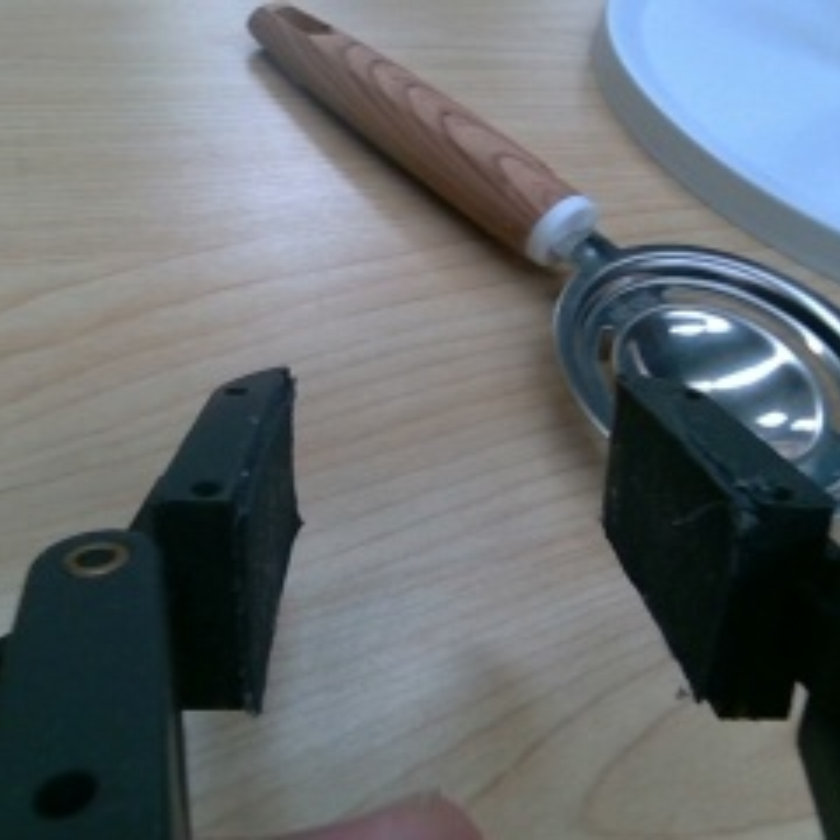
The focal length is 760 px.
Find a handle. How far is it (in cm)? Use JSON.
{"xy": [425, 141], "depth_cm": 18.3}
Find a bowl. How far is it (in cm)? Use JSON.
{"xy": [733, 376], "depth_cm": 15.6}
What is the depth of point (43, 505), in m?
0.13
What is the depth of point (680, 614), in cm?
8.4
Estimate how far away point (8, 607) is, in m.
0.12
